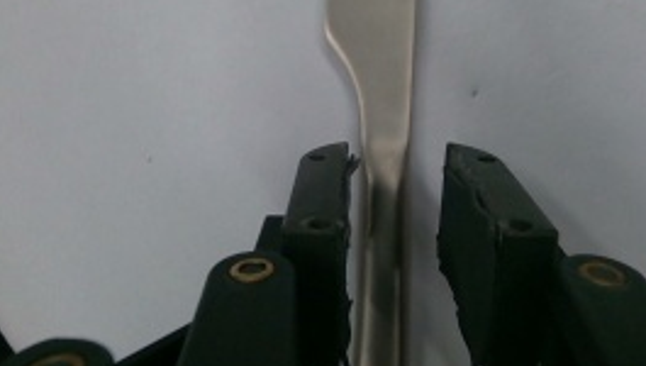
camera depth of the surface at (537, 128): 118 mm
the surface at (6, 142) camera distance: 131 mm
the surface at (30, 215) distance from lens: 130 mm
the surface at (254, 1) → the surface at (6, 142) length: 70 mm
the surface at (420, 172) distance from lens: 119 mm
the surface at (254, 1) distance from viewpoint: 125 mm
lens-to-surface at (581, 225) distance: 116 mm
